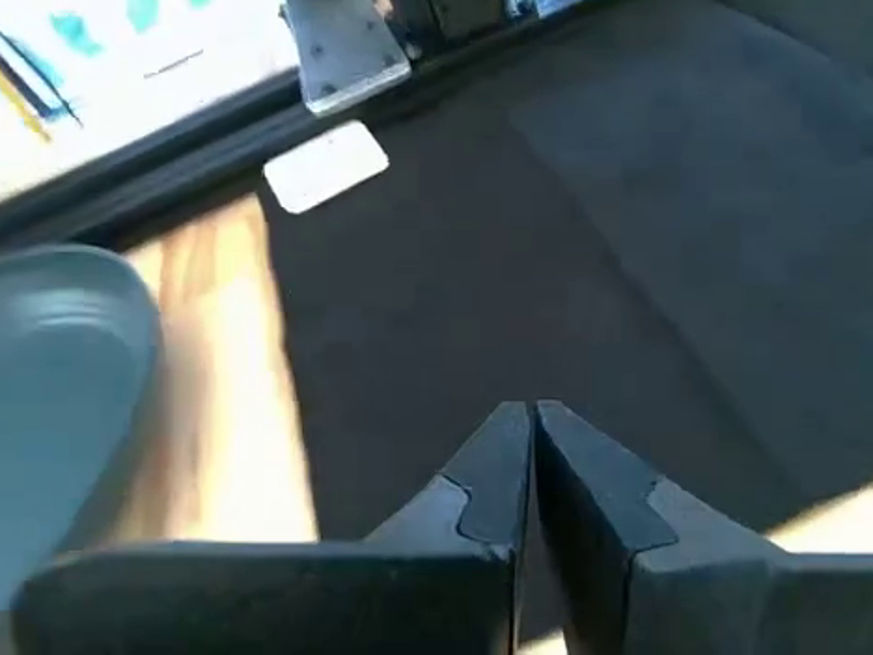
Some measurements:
the white tag at (x=336, y=159) position wrt fingertips (cm; positive means right and down and forward):
-8.4, -2.9, +22.6
